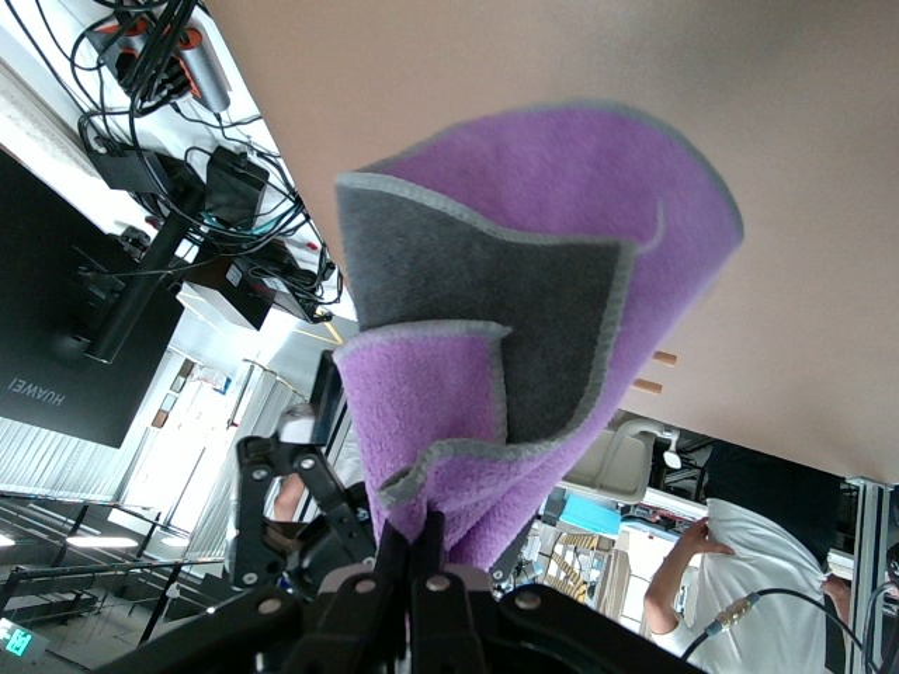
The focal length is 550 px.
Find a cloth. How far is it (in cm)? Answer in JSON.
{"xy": [569, 225], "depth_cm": 17.5}
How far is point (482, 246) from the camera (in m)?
0.173
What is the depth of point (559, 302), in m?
0.173
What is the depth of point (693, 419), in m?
1.073
